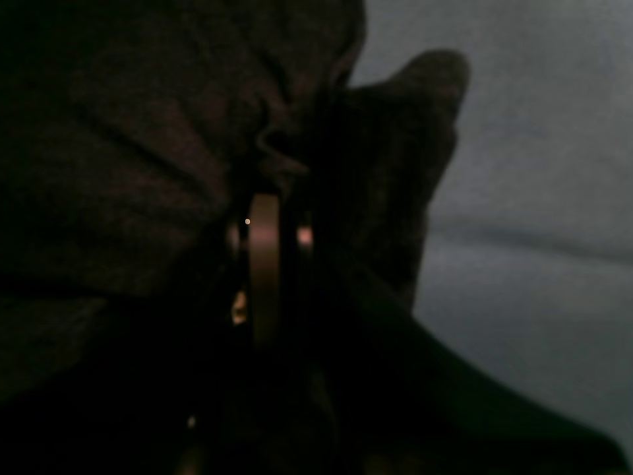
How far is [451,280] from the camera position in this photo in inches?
5.28

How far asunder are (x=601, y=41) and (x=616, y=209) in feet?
0.195

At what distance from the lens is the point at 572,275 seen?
13.9cm

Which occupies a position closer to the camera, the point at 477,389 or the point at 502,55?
the point at 477,389

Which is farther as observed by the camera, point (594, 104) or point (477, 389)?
point (594, 104)

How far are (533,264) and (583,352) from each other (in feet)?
0.120

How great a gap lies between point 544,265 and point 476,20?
0.298 ft

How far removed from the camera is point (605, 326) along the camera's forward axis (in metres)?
0.140

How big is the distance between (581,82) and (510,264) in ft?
0.226

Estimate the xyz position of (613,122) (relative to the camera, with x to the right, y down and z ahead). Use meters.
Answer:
(0.105, -0.041, 0.139)

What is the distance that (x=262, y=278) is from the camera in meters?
0.092

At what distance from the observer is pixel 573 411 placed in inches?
5.53

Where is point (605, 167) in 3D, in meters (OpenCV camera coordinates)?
(0.103, -0.025, 0.140)

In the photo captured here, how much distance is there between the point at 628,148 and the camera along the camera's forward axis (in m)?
0.141

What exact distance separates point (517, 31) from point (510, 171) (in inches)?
1.93

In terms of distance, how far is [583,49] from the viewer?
0.136 meters

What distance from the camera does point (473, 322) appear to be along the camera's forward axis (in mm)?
135

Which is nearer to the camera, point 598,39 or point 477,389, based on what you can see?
point 477,389

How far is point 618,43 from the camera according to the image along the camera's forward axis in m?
0.137

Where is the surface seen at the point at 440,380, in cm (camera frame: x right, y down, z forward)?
(1.9, 2.2, 5.8)

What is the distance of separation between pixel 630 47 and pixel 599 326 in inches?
3.91
